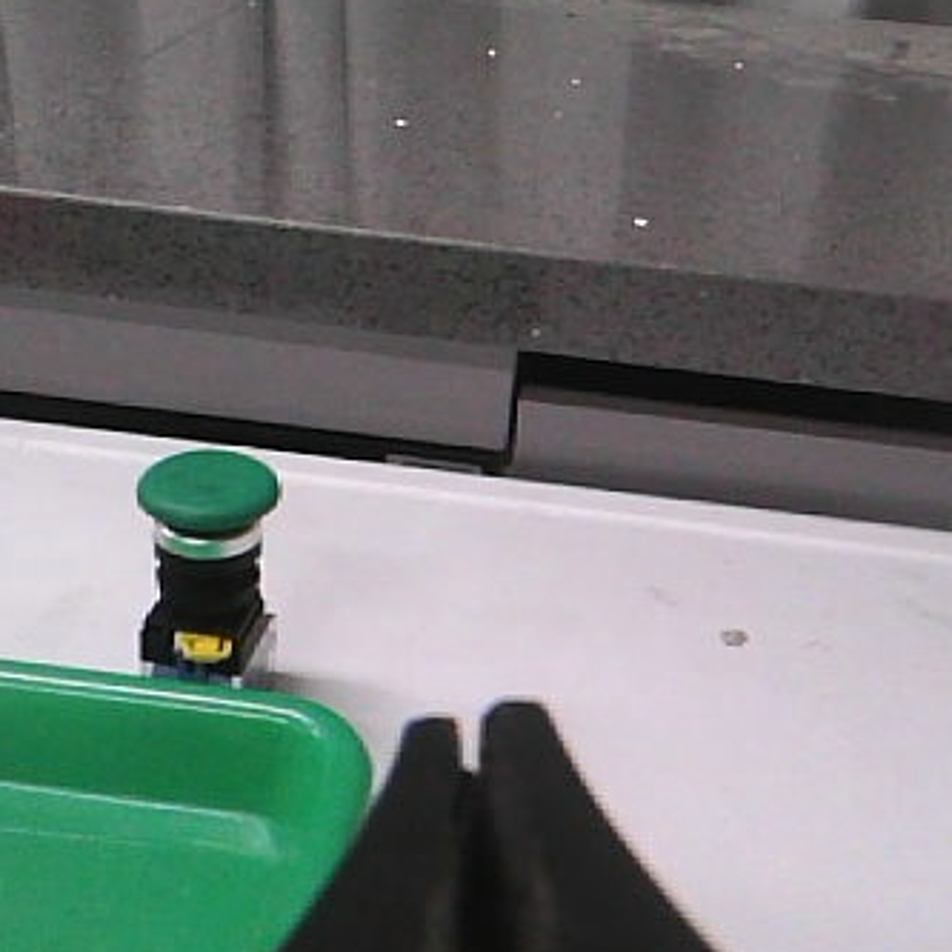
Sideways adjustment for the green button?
7.3 cm left, approximately.
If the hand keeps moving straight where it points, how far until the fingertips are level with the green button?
Looks like 24.9 cm.
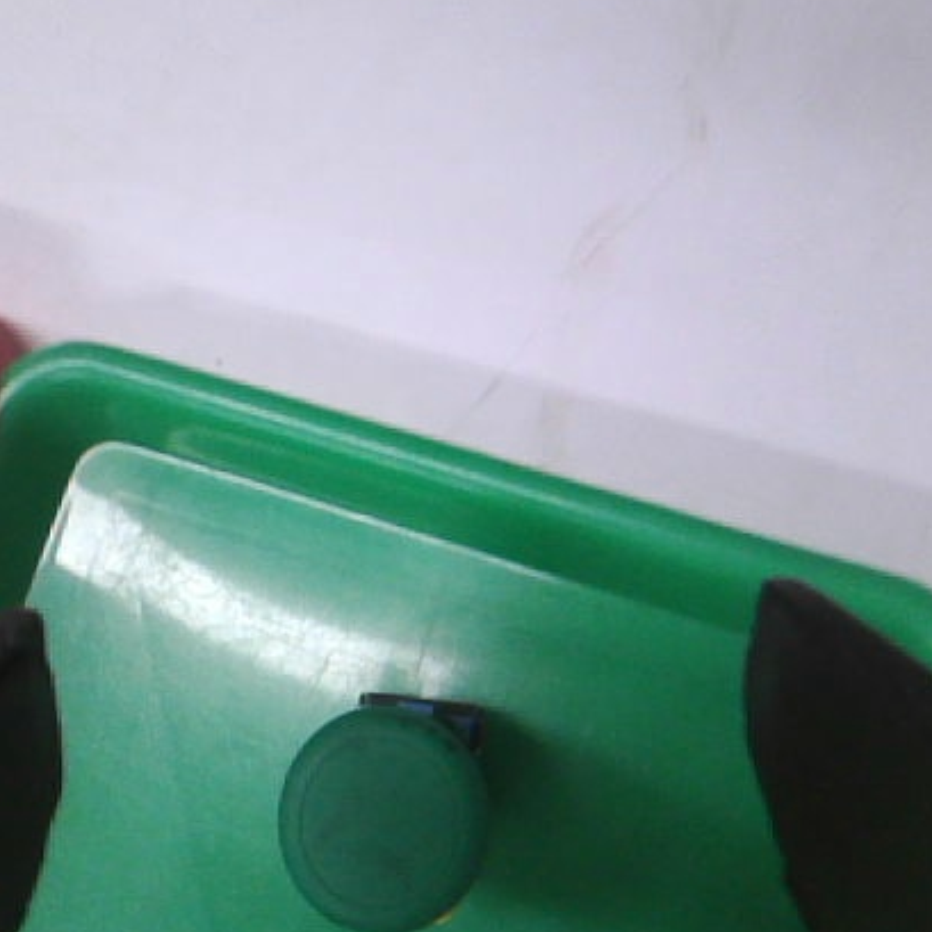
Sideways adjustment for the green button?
0.4 cm left, approximately.
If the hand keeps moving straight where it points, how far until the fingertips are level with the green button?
Looks like 6.3 cm.
